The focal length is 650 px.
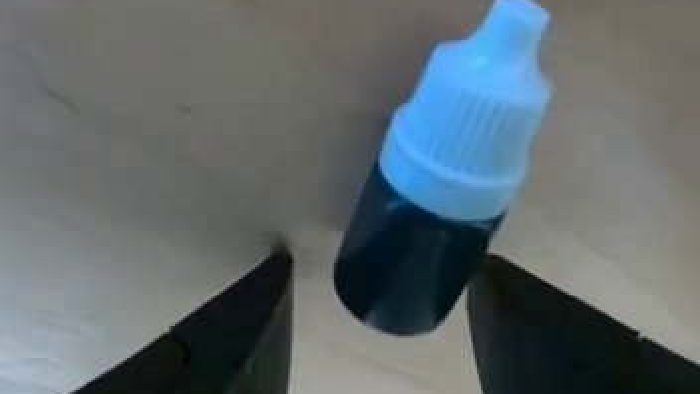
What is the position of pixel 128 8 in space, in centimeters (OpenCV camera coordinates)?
(-2.6, -2.2, 7.4)

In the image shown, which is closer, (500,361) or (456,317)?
(500,361)

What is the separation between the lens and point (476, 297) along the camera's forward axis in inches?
4.19

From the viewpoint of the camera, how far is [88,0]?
7.3 centimetres

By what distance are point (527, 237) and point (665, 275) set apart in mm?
29

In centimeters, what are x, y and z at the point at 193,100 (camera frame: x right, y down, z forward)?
(-2.1, -1.3, 8.3)

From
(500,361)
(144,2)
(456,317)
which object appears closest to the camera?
(144,2)

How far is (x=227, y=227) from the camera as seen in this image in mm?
99

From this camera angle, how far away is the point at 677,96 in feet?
0.293

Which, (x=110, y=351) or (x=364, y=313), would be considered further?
(x=110, y=351)

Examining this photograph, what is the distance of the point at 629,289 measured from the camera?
117 millimetres

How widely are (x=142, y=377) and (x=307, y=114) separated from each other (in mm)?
39

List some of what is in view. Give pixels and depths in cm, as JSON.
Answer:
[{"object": "ribbed pale blue dropper cap", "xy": [448, 184], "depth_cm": 7.8}]

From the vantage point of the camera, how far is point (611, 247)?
0.358ft

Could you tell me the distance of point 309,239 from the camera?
4.04 inches

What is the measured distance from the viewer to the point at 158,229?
0.098 metres

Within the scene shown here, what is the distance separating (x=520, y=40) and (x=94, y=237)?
6.9 cm

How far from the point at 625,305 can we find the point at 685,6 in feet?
0.196
